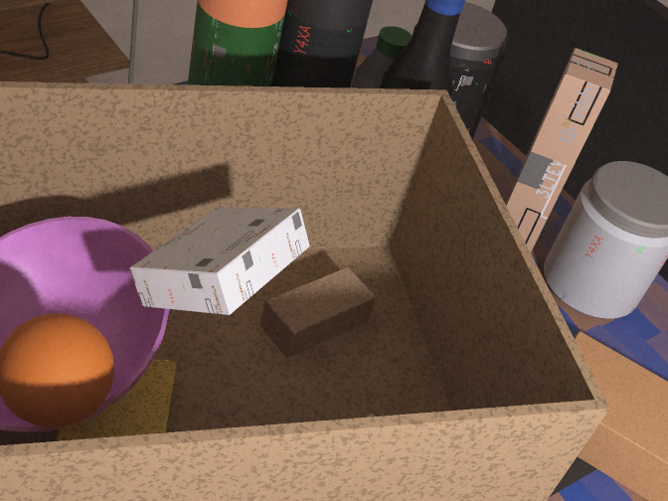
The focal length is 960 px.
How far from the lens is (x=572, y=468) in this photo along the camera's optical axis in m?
0.735

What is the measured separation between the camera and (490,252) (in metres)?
0.677

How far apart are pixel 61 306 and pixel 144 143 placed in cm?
13.5

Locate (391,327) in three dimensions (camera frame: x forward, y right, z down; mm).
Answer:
(794, 47, 63)

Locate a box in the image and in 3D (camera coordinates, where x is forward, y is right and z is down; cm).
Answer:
[559,141], at (78.0, 18.0, -8.7)

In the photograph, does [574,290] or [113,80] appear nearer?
[574,290]

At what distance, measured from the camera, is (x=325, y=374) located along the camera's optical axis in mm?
746

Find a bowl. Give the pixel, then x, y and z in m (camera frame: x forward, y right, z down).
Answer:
(30,287), at (0.688, -0.219, 0.027)

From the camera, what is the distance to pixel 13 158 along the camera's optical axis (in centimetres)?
69.4

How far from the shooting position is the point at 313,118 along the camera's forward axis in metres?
0.734

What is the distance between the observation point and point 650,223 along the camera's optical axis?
0.779 metres

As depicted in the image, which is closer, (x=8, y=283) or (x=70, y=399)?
(x=70, y=399)

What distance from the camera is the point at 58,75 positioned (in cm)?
176.6

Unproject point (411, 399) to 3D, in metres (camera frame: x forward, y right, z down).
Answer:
(0.746, 0.059, 0.114)

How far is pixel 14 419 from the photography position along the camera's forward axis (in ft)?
2.033

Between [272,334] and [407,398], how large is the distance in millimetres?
115

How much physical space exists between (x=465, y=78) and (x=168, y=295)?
1.267ft

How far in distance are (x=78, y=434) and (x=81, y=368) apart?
10.7 cm
